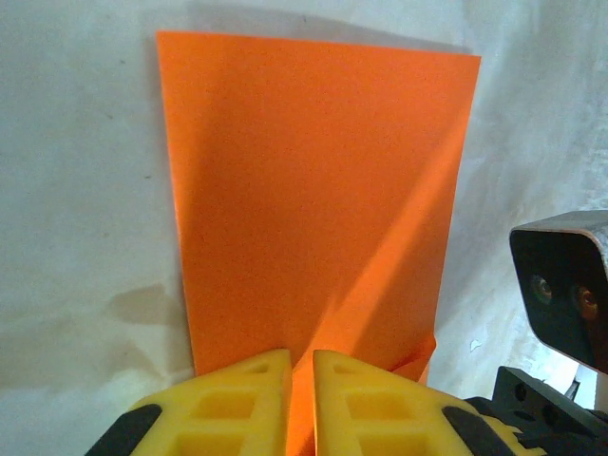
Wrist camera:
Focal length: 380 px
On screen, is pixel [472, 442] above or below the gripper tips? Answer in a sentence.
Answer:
In the shot, pixel [472, 442] is below the gripper tips.
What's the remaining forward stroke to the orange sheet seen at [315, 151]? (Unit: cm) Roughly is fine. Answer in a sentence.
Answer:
Measured along the approach axis, the fingertips are short of the orange sheet seen at [315, 151] by 1 centimetre.
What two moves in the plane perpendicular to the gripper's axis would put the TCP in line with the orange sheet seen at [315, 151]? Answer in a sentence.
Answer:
The in-plane displacement from the gripper axis to the orange sheet seen at [315, 151] amounts to 0.1 inches right and 2.1 inches up.
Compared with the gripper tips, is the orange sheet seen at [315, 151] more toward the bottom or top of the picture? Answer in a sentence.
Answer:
The orange sheet seen at [315, 151] is closer to the top edge than the gripper tips.
